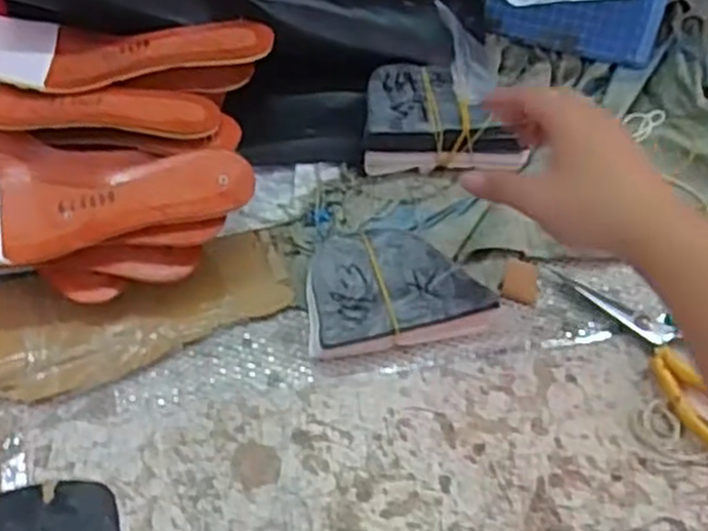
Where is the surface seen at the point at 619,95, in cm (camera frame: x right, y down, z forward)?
(21.7, -13.9, 66.9)

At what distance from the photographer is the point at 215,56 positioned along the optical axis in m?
0.60

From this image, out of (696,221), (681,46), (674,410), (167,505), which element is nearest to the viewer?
(696,221)

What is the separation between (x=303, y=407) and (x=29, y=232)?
0.22m

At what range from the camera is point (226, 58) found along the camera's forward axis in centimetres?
59.9

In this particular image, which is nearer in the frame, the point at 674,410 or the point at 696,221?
the point at 696,221

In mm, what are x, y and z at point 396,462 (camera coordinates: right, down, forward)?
(27, 128, 508)

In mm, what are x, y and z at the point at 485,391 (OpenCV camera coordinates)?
(89, 86, 539)

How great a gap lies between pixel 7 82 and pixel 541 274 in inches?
16.86

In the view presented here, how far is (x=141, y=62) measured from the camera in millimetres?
604

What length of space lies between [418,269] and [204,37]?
24.3 cm

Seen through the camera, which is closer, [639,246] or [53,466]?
[639,246]

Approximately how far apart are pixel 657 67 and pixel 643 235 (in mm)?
332

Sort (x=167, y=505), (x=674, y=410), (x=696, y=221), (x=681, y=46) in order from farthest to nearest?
(x=681, y=46) → (x=674, y=410) → (x=167, y=505) → (x=696, y=221)

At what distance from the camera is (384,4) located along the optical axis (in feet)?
2.20

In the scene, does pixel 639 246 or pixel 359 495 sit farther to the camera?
pixel 359 495

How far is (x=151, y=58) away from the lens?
60.3 centimetres

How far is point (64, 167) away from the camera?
559mm

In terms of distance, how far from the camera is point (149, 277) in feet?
1.79

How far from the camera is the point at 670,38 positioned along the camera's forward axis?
704mm

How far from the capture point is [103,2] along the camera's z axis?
615 millimetres

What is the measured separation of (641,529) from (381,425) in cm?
17.1

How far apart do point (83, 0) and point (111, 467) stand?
359 mm
